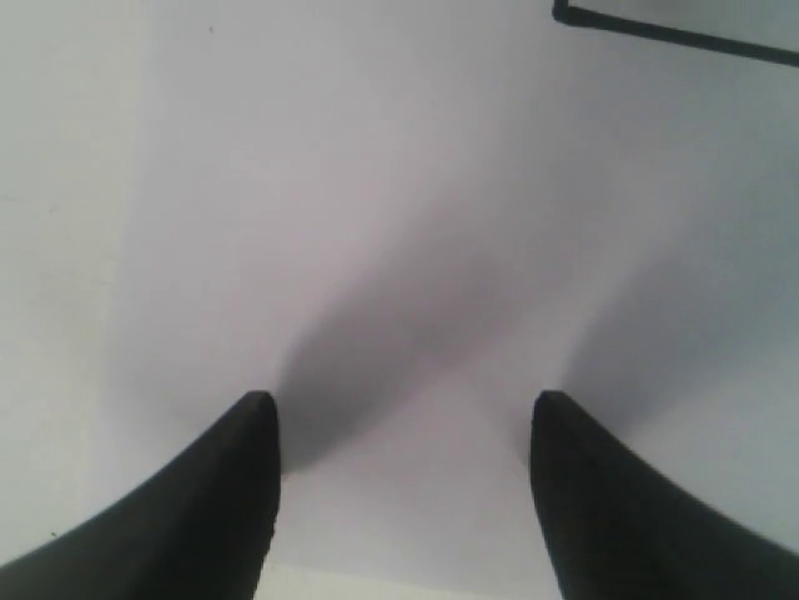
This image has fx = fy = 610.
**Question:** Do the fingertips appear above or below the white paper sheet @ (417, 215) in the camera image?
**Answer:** Below.

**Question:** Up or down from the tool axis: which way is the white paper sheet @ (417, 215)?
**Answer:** Up.

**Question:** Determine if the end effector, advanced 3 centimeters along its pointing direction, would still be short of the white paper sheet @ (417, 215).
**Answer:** No.

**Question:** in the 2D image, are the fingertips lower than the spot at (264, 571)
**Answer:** No.

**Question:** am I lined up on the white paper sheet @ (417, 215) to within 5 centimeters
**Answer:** Yes.

